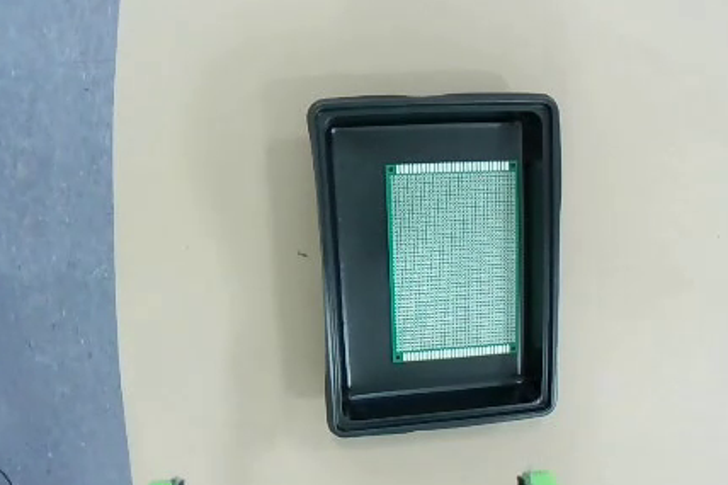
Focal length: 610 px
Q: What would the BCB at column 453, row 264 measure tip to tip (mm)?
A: close to 119 mm
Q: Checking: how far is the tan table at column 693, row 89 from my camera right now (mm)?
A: The camera is 349 mm from the tan table at column 693, row 89.
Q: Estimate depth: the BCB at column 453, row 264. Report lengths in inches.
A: 14.2 in or so.
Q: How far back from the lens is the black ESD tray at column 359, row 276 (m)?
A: It's about 0.358 m away.
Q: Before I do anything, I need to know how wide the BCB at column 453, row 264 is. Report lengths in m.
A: Approximately 0.079 m.
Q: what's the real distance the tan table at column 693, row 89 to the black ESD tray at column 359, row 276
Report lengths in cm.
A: Somewhere around 25.6 cm.
